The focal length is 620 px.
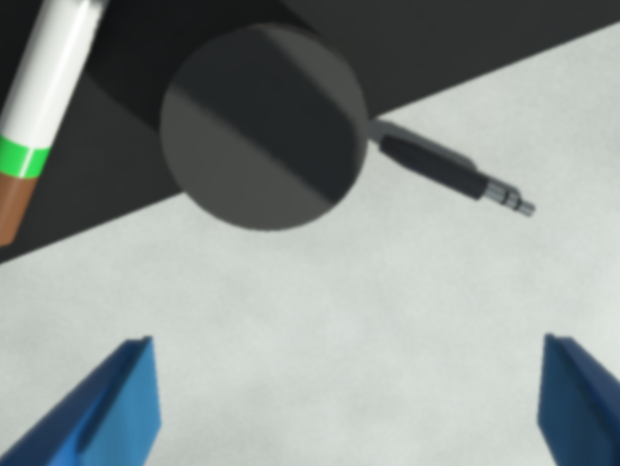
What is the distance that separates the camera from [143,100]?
0.469ft

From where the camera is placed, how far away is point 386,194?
0.150 meters

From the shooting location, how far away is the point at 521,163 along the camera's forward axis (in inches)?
5.73

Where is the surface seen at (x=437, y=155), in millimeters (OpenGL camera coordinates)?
(29, 18, -141)

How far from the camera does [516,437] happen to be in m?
0.173

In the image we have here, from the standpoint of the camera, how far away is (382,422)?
17.3cm

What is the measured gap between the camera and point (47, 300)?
0.163m

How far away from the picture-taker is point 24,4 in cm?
13.6

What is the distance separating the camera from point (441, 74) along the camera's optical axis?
138 millimetres

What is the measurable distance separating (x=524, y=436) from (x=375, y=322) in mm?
54

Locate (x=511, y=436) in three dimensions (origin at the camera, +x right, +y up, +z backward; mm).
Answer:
(55, -55, -173)
